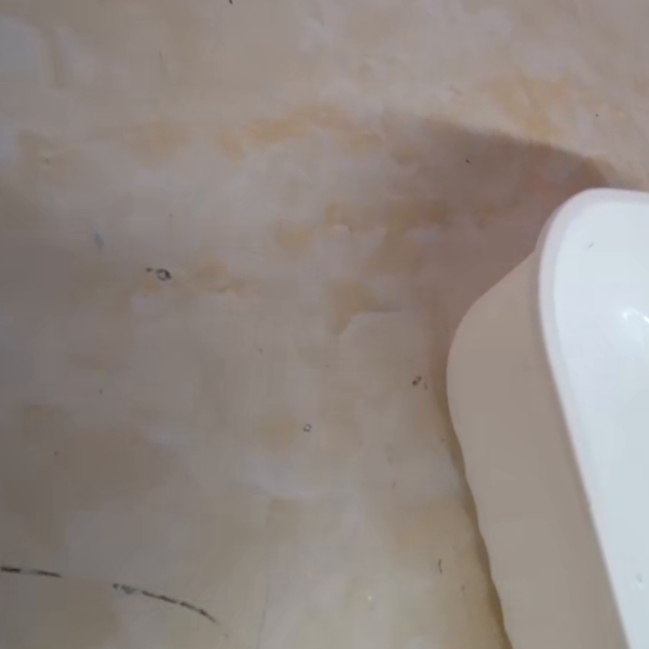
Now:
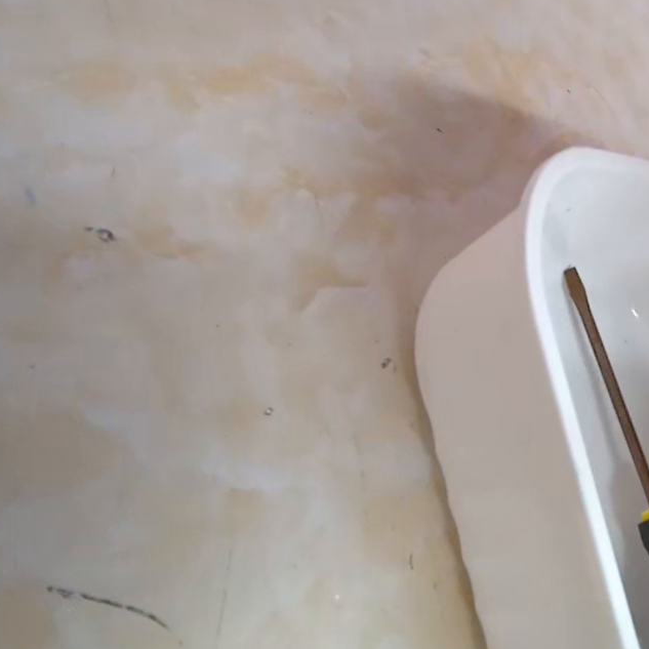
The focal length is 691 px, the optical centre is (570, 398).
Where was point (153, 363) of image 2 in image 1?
[204, 386]
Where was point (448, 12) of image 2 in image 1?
[477, 49]
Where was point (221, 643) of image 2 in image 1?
[264, 637]
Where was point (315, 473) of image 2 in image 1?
[349, 483]
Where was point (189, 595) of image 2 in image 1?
[235, 593]
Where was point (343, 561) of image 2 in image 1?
[376, 564]
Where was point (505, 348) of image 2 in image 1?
[520, 364]
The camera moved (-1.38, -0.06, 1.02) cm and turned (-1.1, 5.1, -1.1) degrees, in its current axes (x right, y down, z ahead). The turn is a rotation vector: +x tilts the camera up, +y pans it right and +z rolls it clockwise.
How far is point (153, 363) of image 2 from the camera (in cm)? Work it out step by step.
Match in image 1: (204, 386)
Lens distortion: small
Corrected for the turn = (204, 386) rotated by (1.1, -5.1, 1.1) degrees = (121, 364)
Shift in x = 121 - 153 = -32 px
Pixels from centre = 121 - 570 = -449 px
Depth = (focal length * move right - pixels from centre * move ahead) / shift = (691 * (-1.38) - (-449) * 1.02) / (-32) = (-953.58 - (-457.98)) / (-32) = -495.6 / (-32) = 15.5 cm
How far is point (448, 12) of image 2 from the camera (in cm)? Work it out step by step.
Match in image 1: (477, 49)
Lens distortion: small, but non-square pixels can throw off triangulation
Depth by eye ≈ 28.1 cm
